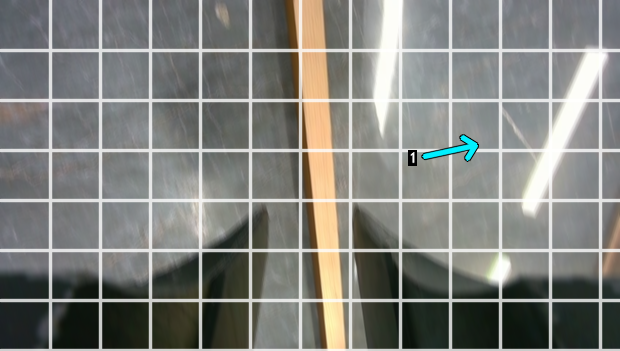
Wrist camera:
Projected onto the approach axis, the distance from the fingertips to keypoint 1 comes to 0.09 metres.
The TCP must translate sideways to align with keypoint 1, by 0.12 metres to the right.
